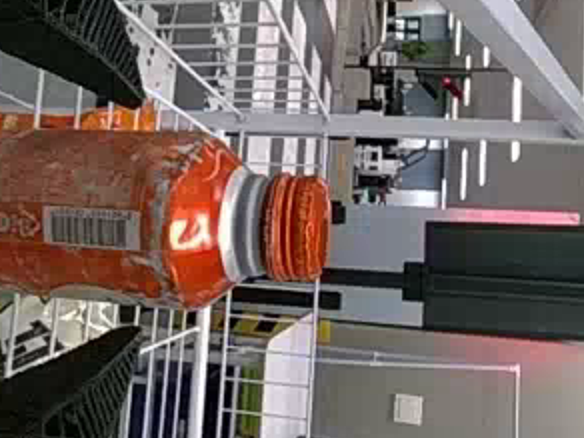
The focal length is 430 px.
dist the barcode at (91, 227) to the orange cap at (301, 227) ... 0.07 meters
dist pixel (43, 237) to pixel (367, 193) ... 8.36 meters
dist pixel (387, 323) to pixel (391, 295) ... 0.13 meters
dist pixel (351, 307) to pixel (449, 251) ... 0.84 meters
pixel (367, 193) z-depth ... 8.35 meters
